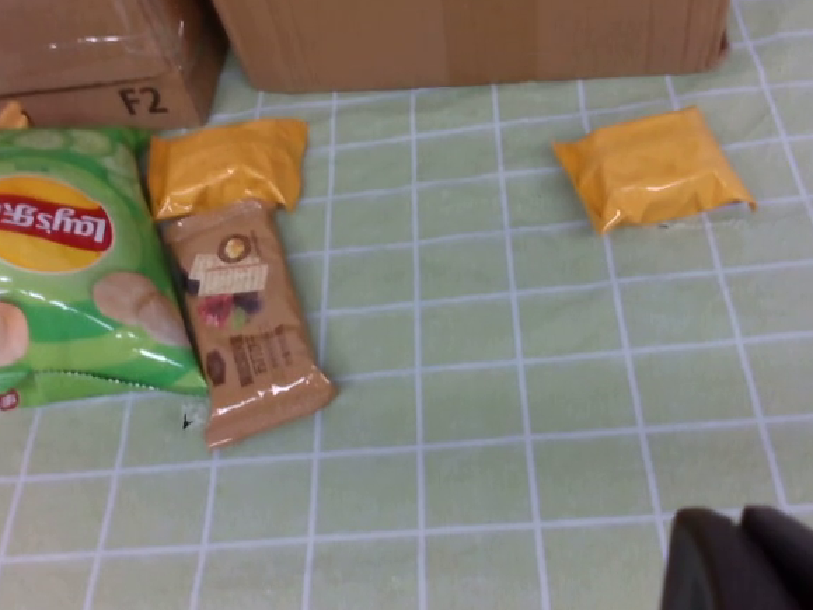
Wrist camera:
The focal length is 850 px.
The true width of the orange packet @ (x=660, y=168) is 72 millimetres.
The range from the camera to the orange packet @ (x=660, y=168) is 415 millimetres.
